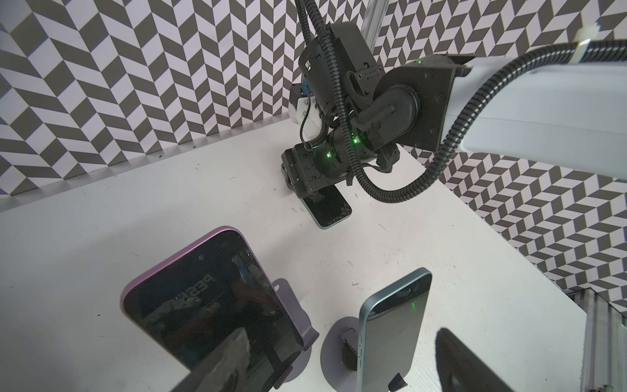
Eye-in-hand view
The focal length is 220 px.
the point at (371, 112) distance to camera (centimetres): 19
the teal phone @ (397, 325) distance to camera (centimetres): 18
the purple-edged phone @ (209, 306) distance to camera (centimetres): 15
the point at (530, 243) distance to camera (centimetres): 52
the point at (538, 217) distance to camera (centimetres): 49
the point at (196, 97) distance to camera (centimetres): 37
